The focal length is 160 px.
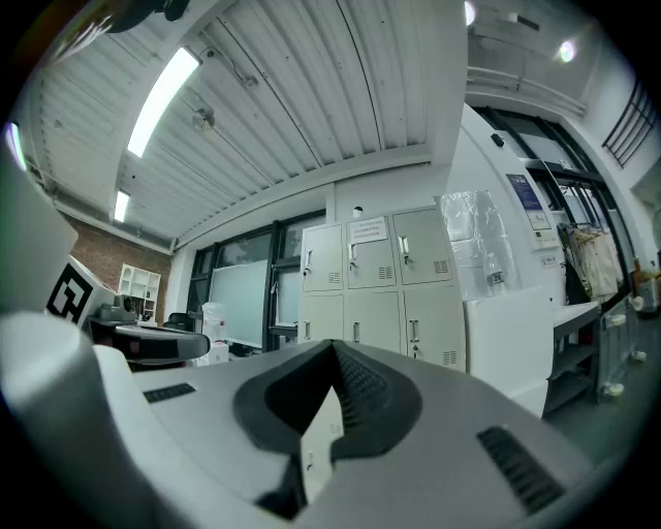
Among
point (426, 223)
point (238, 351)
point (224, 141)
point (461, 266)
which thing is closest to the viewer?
point (461, 266)

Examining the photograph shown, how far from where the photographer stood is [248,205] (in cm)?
210.0

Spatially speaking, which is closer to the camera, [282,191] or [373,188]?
[373,188]

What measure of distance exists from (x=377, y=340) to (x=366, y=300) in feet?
0.705

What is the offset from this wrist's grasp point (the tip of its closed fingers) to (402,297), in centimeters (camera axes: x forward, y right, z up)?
(63.8, 35.3, -10.6)

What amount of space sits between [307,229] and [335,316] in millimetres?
619

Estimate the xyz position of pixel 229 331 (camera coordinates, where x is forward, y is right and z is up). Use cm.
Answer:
(216.1, -168.6, -106.8)

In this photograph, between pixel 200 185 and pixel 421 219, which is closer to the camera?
pixel 421 219

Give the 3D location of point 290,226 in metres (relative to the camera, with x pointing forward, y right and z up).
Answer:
(2.277, -0.647, 0.585)

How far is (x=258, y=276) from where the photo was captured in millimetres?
2195

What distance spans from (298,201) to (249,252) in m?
1.258

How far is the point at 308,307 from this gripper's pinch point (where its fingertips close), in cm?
84.9

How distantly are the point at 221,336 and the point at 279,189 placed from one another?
1.993 metres

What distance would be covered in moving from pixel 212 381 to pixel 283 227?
246.6 cm

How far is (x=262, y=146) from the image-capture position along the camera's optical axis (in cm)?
136.9

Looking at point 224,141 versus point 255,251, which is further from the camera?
point 255,251

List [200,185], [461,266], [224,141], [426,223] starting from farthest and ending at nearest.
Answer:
[200,185] → [224,141] → [426,223] → [461,266]

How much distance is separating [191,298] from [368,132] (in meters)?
4.459

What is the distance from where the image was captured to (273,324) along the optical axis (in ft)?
6.097

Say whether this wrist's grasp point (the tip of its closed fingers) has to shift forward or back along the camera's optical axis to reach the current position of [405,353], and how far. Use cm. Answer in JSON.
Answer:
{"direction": "forward", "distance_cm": 55.1}

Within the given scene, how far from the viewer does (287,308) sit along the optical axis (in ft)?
6.163

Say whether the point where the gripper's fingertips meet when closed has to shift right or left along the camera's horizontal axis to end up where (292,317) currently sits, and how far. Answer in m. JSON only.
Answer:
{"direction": "left", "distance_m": 0.490}

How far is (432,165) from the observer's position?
133.6 cm

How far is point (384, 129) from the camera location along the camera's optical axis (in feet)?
4.052

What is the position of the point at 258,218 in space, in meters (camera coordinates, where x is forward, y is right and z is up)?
(2.234, -1.160, 0.728)

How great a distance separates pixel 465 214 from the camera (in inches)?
29.48

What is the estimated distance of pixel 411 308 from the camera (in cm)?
71.3
